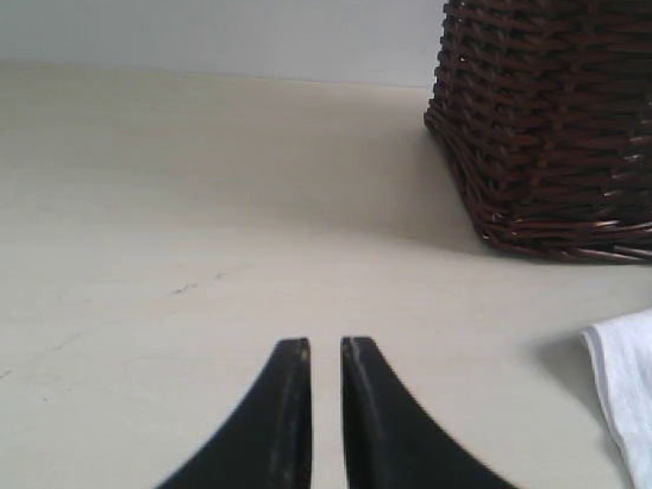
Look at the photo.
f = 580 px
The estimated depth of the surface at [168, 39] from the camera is 646 mm.
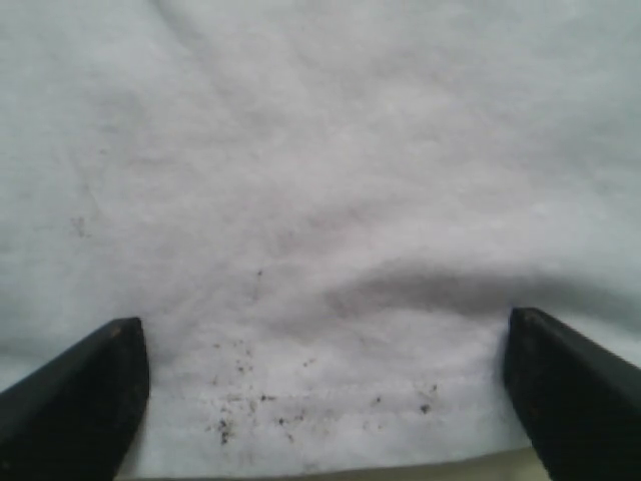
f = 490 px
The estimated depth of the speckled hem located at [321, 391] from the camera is 124 mm.
